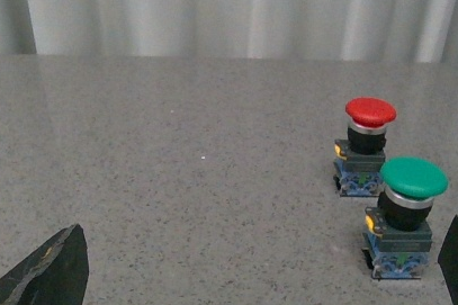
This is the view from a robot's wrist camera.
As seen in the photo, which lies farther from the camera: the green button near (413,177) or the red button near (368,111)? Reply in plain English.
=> Comparing how far the green button near (413,177) and the red button near (368,111) are from the camera, the farther is the red button.
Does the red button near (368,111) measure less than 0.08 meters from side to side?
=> Yes.
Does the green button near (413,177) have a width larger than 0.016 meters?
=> Yes.
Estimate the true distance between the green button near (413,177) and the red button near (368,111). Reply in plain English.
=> Measured point to point, the green button near (413,177) and the red button near (368,111) are 0.088 meters apart.
